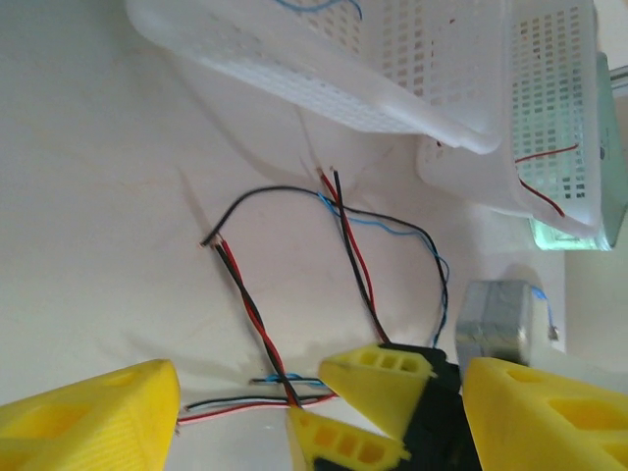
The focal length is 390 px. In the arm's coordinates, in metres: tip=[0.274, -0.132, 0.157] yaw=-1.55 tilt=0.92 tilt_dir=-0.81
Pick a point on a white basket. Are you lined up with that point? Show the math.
White basket: at (417, 68)
Where the gripper would land if lowered straight down: (129, 329)
Gap right in the image ≈ 0.190 m
Gap up in the image ≈ 0.189 m
Image right, in the arm's axes = (cos(yaw), sin(yaw)) = (cos(-1.55), sin(-1.55)) = (0.021, -1.000)
Image up, in the arm's axes = (-sin(yaw), cos(yaw)) = (1.000, 0.021)
Move = gap right × image right + gap up × image up = 0.190 × (0.021, -1.000) + 0.189 × (1.000, 0.021) = (0.193, -0.186) m
New position = tip + move = (0.274, -0.132) + (0.193, -0.186) = (0.467, -0.318) m
Distance to move = √(0.193² + (-0.186)²) = 0.268 m
Lined up (within 0.02 m)? 0.268 ≥ 0.02, so no
